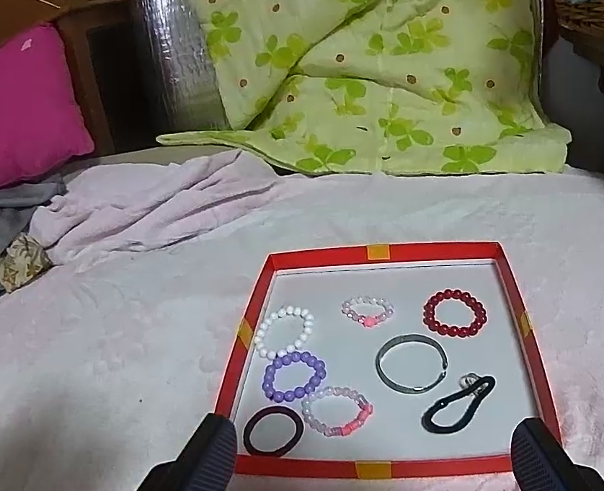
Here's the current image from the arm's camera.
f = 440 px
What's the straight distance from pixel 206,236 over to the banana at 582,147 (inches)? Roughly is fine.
I'd need a view that shows the banana, and this one doesn't.
From where the camera stands, is pixel 261,109 or pixel 463,63 closer?
Pixel 463,63
distance camera pixel 81,388
Report lengths in inches. Roughly is fine.
17 inches
At which pixel can you see a shallow red-rimmed tray, and how far away, in inches?
378,469, 11 inches
